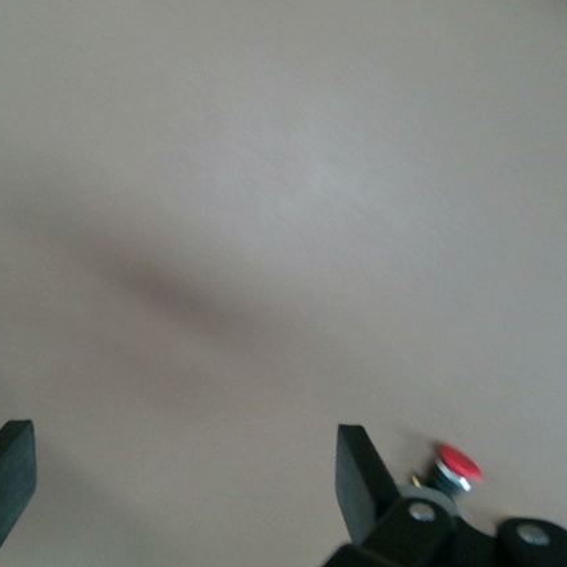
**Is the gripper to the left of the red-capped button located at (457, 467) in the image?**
Yes

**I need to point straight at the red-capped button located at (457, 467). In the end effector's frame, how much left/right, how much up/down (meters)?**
right by 0.213; down by 0.159

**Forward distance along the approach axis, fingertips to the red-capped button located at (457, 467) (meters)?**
0.256

